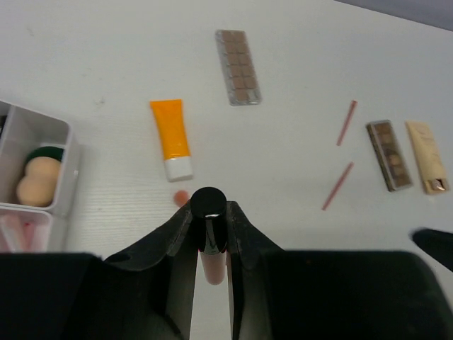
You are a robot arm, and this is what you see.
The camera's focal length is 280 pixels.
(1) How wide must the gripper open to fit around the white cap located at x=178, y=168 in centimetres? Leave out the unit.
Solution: 3.5
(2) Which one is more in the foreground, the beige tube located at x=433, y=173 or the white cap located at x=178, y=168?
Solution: white cap
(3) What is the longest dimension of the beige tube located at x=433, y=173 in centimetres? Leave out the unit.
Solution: 13.7
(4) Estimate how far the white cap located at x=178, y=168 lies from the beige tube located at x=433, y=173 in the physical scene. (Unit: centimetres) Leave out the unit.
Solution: 46.1
